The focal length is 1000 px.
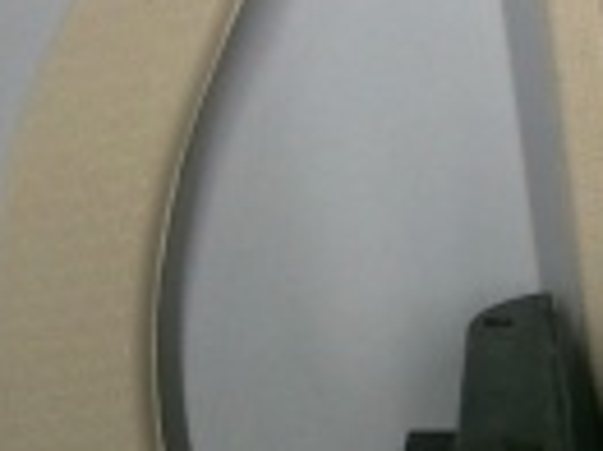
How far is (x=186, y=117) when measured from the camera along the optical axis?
103 mm

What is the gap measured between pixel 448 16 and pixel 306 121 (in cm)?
1.9

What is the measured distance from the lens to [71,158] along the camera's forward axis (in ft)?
0.34

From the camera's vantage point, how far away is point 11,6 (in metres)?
0.12

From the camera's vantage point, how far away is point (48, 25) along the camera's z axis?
0.374ft

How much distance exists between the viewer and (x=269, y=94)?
0.11 m

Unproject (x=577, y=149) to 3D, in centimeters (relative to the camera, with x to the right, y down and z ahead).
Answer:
(2.7, -0.8, 9.5)

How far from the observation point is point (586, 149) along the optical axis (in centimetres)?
9.5

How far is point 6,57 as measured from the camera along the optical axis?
117 millimetres

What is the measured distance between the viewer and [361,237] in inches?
4.29

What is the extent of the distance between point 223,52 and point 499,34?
28mm

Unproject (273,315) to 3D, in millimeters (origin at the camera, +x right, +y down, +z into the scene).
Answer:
(-3, 10, 112)

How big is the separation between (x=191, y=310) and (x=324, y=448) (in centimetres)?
2.1

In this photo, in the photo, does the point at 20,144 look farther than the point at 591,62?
Yes

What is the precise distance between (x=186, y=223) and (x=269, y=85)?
17 millimetres

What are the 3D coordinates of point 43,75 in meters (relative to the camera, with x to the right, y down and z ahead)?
(-0.025, -0.015, 0.112)

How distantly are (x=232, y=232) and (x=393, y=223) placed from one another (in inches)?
0.69

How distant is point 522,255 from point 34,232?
5.1 cm

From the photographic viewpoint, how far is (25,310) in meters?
0.12
